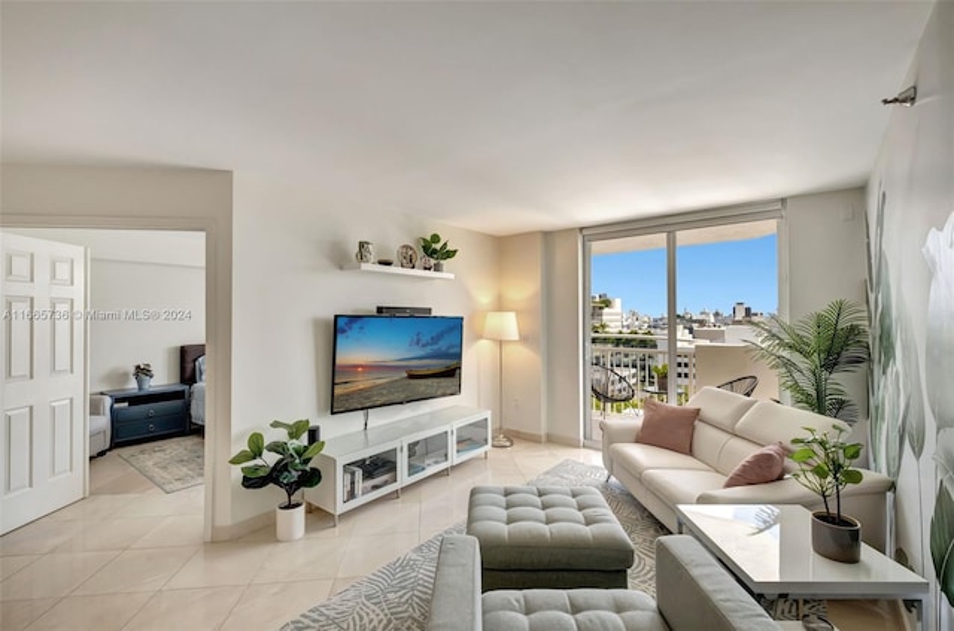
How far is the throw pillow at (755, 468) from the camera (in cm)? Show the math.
Edge pixels: (725, 482), (785, 471)
Real size ≈ 32.9 cm
Size in pixels = √((785 − 725)² + (482 − 471)²) = 61 px
Focal length ≈ 410 px
Depth = focal length × real size / size in pixels = 410 × 32.9 / 61 = 221.1 cm
